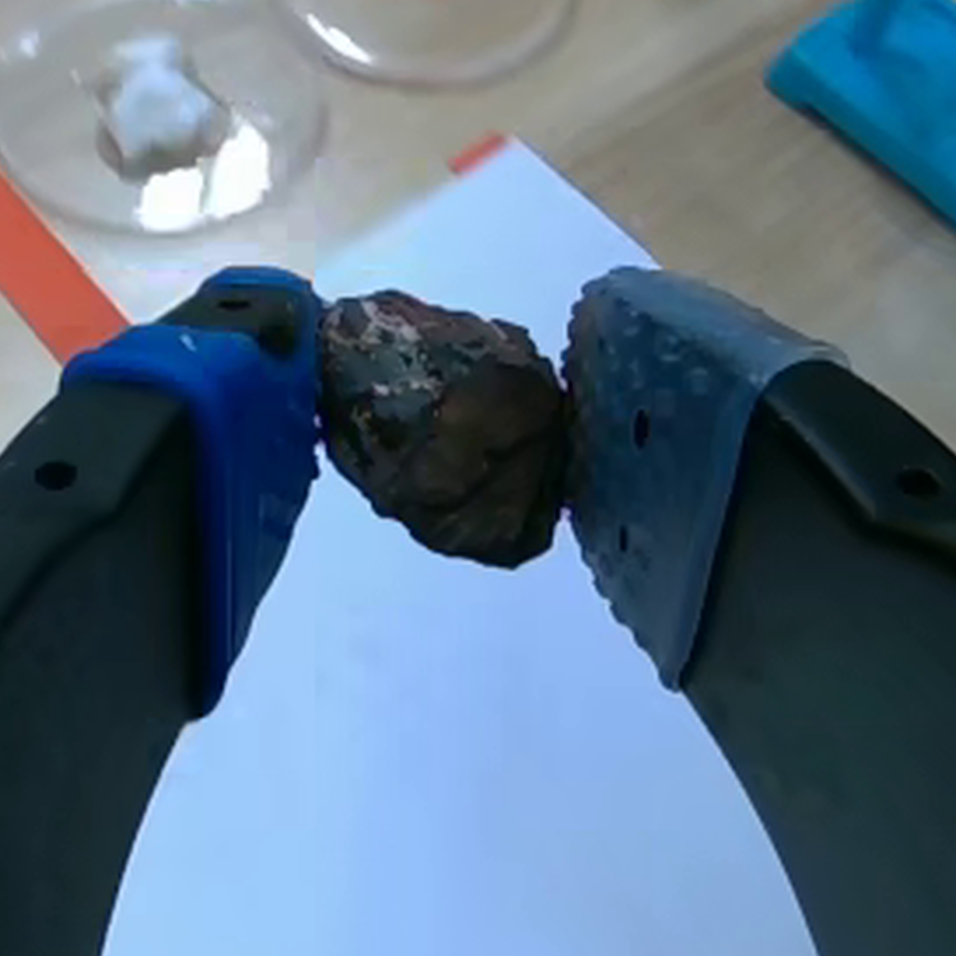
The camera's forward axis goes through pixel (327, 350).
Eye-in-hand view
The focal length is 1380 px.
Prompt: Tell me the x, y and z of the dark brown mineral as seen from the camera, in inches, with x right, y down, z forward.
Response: (0.5, 0.2, 5.5)

